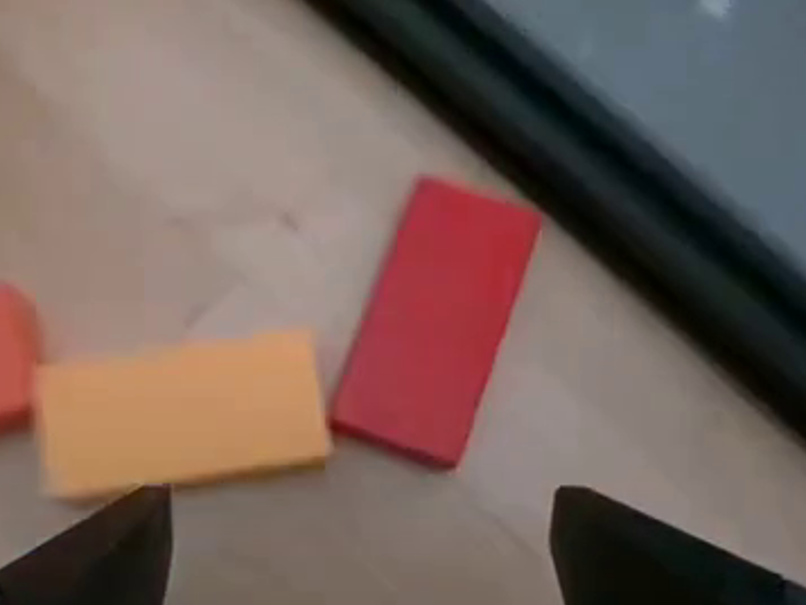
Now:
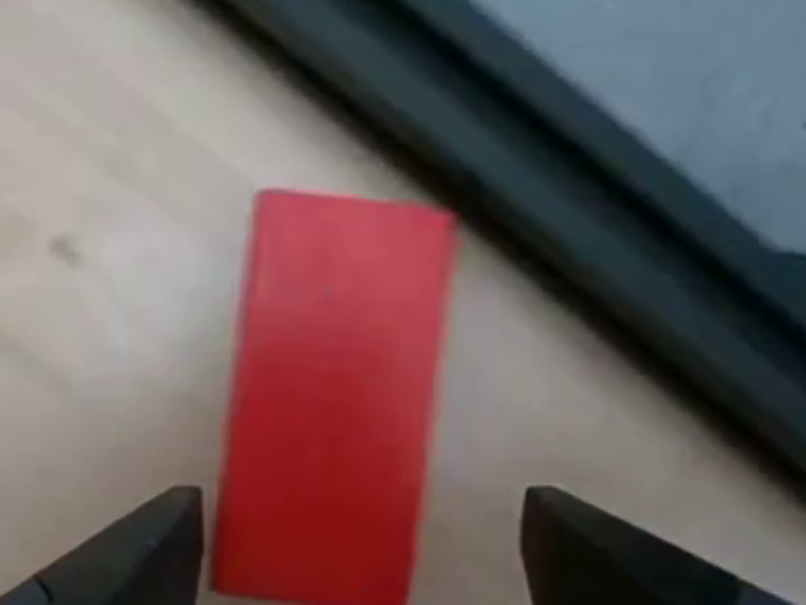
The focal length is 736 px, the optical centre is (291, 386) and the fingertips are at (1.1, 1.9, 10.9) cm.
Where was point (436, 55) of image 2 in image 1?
[552, 107]
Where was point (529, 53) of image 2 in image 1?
[615, 113]
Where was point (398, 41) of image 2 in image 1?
[527, 96]
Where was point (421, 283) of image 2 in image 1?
[512, 255]
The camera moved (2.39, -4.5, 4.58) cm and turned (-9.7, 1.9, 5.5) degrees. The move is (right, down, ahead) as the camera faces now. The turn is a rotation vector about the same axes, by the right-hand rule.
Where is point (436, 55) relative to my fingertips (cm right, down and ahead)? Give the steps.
Same point in image 1: (552, 107)
Lens distortion: small
Corrected for the turn = (552, 107) rotated by (9.7, -1.9, -5.5) degrees = (510, -68)
Shift in y = -68 − 55 = -123 px
Pixels from centre = -68 − 386 = -454 px
Depth = (focal length × move down − pixels from centre × move ahead) / shift = (736 × (-4.5) − (-454) × 4.58) / (-123) = (-3312 − (-2079.32)) / (-123) = -1232.68 / (-123) = 10.0 cm
Right of the camera = (x − centre x) × depth / focal length = (436 − 291) × 10.0 / 736 = 2.0 cm
Down from the camera = (y − centre y) × depth / focal length = (55 − 386) × 10.0 / 736 = -4.5 cm
From the fingertips = (right, down, depth) − fingertips = (2.0, -4.5, 10.0) − (1.1, 1.9, 10.9) = (0.9, -6.4, -0.9) cm
Would closing now pinch that exact spot? no
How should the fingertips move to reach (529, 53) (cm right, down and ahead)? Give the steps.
Same point in image 1: (615, 113)
Lens distortion: small
Corrected for the turn = (615, 113) rotated by (9.7, -1.9, -5.5) degrees = (577, -67)
Shift in y = -67 − 53 = -120 px
Pixels from centre = -67 − 386 = -453 px
Depth = (focal length × move down − pixels from centre × move ahead) / shift = (736 × (-4.5) − (-453) × 4.58) / (-120) = (-3312 − (-2074.74)) / (-120) = -1237.26 / (-120) = 10.3 cm
Right of the camera = (x − centre x) × depth / focal length = (529 − 291) × 10.3 / 736 = 3.3 cm
Down from the camera = (y − centre y) × depth / focal length = (53 − 386) × 10.3 / 736 = -4.7 cm
From the fingertips = (right, down, depth) − fingertips = (3.3, -4.7, 10.3) − (1.1, 1.9, 10.9) = (2.2, -6.6, -0.6) cm
Would closing now pinch that exact spot? no
